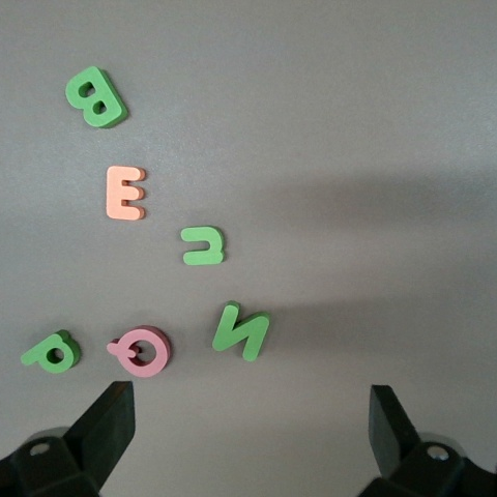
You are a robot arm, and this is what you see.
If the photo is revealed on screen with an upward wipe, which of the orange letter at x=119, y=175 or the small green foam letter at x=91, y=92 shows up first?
the orange letter
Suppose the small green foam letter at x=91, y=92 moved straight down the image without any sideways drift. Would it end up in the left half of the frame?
yes
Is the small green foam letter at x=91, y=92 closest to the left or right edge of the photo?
left
